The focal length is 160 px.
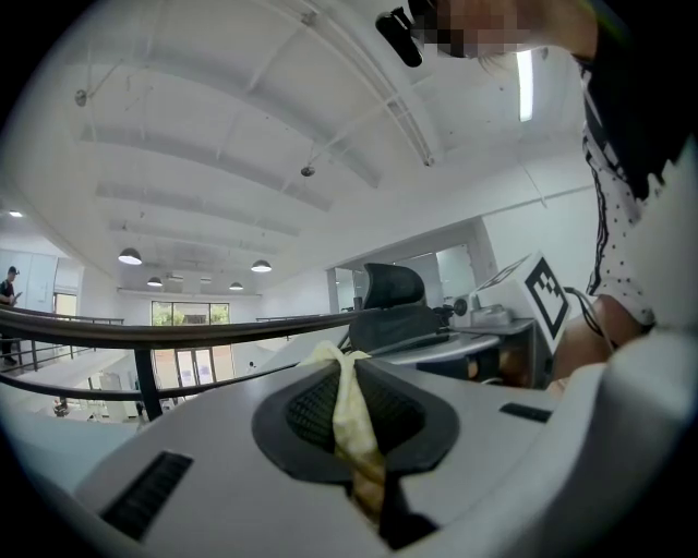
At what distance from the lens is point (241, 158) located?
230.5 cm

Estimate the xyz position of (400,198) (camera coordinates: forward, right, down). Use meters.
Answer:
(2.940, 1.084, -1.544)

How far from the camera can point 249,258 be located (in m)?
5.459

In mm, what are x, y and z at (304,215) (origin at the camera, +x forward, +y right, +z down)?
(4273, -1098, -1717)

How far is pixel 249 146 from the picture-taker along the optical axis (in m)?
2.115

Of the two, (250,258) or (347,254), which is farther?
(250,258)

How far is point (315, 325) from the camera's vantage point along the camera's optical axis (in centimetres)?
85.9

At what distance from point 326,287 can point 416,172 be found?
3357 mm

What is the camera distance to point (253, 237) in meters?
4.600

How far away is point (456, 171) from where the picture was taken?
2.224 meters

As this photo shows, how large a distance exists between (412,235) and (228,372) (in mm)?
8957

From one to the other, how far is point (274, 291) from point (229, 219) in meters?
3.133

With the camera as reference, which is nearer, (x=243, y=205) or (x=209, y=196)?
(x=209, y=196)

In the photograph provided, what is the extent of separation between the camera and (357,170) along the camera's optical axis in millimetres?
2797

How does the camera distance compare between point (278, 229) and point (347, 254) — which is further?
point (278, 229)

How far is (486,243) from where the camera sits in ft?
7.218

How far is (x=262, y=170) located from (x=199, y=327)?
3.388 metres
